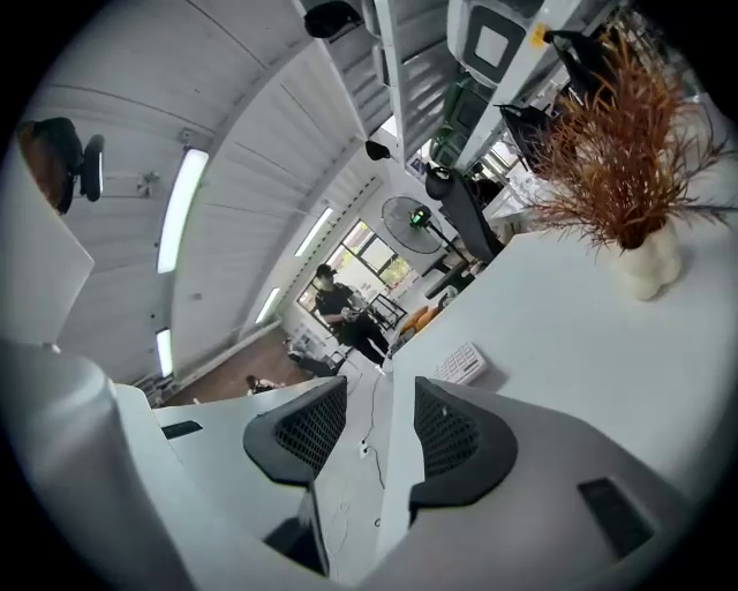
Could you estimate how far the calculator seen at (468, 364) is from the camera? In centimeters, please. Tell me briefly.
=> Relative to the camera, the calculator seen at (468, 364) sits at a depth of 29.4 centimeters.
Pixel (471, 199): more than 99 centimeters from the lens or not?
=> no
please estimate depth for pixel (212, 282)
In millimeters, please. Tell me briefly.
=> The estimated depth of pixel (212, 282) from the camera is 2233 millimeters.
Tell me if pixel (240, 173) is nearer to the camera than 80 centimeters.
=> no
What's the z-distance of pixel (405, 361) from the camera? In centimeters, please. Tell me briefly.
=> Pixel (405, 361) lies at roughly 55.4 centimeters from the camera.
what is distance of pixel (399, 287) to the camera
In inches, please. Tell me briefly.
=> Relative to the camera, pixel (399, 287) sits at a depth of 171.9 inches.
